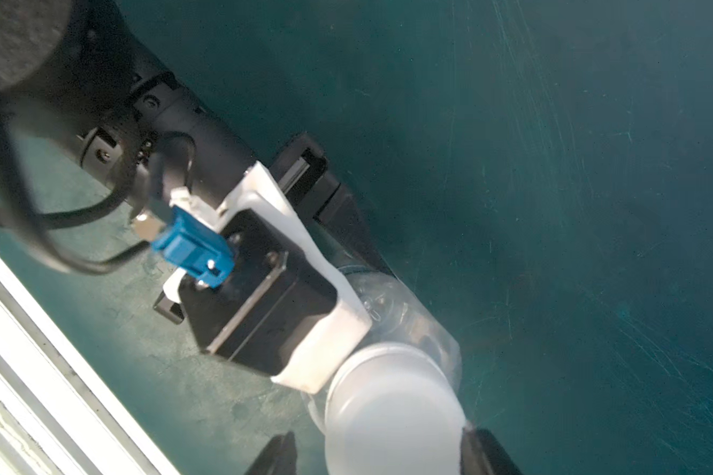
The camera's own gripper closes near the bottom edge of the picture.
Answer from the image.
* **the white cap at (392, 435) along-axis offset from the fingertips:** 0.4 in
